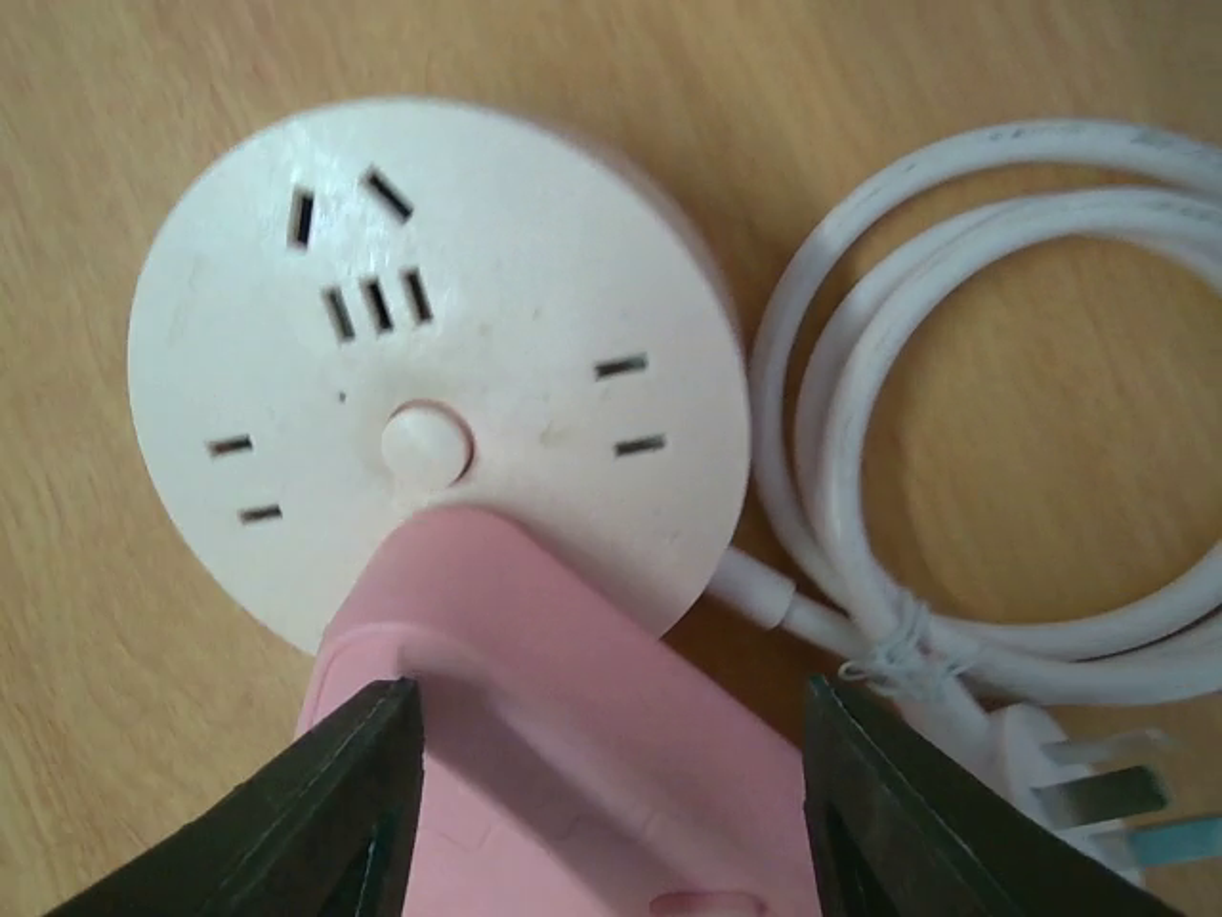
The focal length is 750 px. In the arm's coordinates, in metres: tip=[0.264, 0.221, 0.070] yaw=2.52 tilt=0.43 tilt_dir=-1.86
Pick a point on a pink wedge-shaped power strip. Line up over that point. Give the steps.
Pink wedge-shaped power strip: pixel (600, 782)
Spot straight below the gripper: (616, 703)
Error right in the image ~ -0.002 m
Error up in the image ~ -0.010 m
Image right, in the arm's axes = (cos(yaw), sin(yaw)) = (cos(2.52), sin(2.52)) = (-0.813, 0.582)
Image up, in the arm's axes = (-sin(yaw), cos(yaw)) = (-0.582, -0.813)
Move = error right * image right + error up * image up = -0.002 * (-0.813, 0.582) + (-0.010) * (-0.582, -0.813) = (0.007, 0.007) m
Target = tip + move = (0.264, 0.221) + (0.007, 0.007) = (0.271, 0.228) m
Distance to move = sqrt(0.007**2 + 0.007**2) = 0.010 m
Lined up already (within 0.02 m)? 0.010 < 0.02, so yes
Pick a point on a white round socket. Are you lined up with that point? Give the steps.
White round socket: pixel (443, 258)
Spot straight below the gripper: (616, 703)
Error right in the image ~ -0.024 m
Error up in the image ~ 0.060 m
Image right, in the arm's axes = (cos(yaw), sin(yaw)) = (cos(2.52), sin(2.52)) = (-0.813, 0.582)
Image up, in the arm's axes = (-sin(yaw), cos(yaw)) = (-0.582, -0.813)
Move = error right * image right + error up * image up = -0.024 * (-0.813, 0.582) + 0.060 * (-0.582, -0.813) = (-0.015, -0.063) m
Target = tip + move = (0.264, 0.221) + (-0.015, -0.063) = (0.249, 0.158) m
Distance to move = sqrt((-0.015)**2 + (-0.063)**2) = 0.065 m
Lined up (within 0.02 m)? 0.065 >= 0.02, so no
